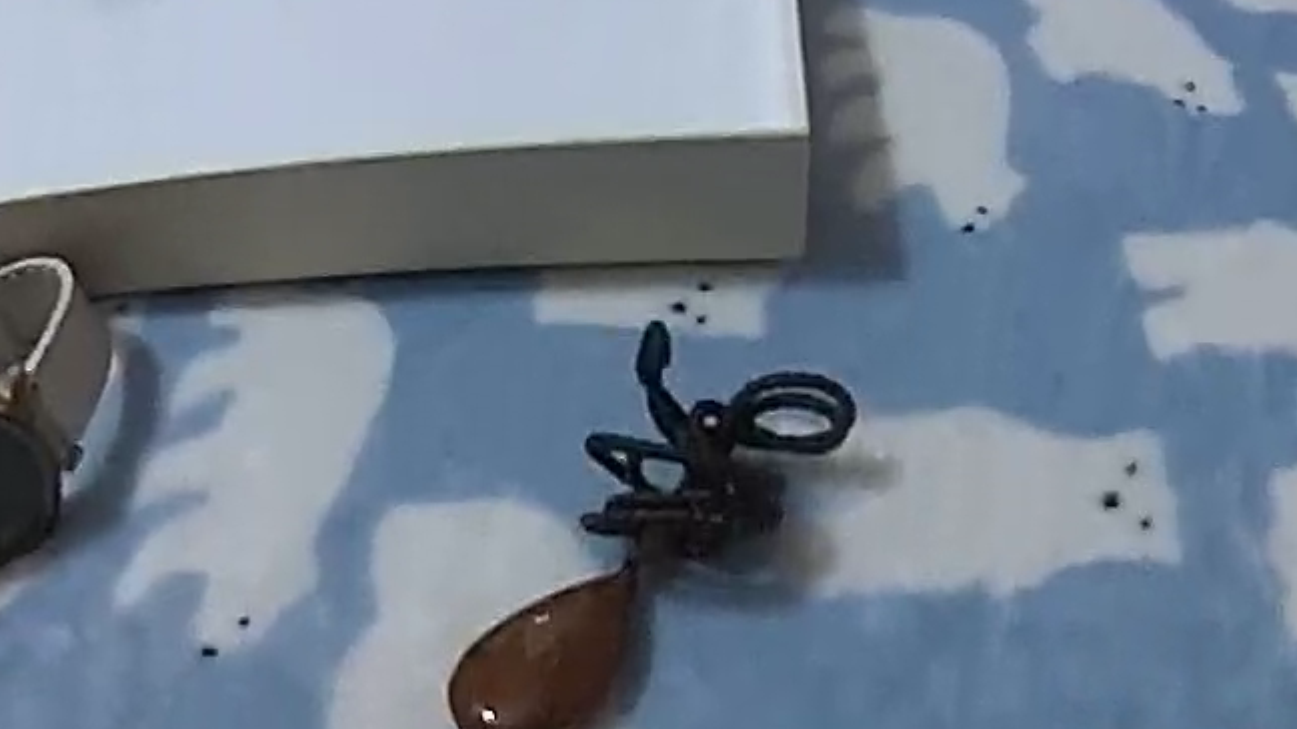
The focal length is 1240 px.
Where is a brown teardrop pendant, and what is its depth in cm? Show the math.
Location: (541, 671)
Edges: (455, 720), (632, 631)
Span in pixels = √((632 - 455)² + (720 - 631)²) = 198 px
True span ≈ 3.2 cm
Distance from the camera = focal length · true span / span in pixels = 1240 · 3.2 / 198 = 20.0 cm
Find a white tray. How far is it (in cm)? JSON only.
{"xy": [397, 67], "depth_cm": 30.8}
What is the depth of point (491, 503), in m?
0.222
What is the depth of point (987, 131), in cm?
28.4
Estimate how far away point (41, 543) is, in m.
0.219
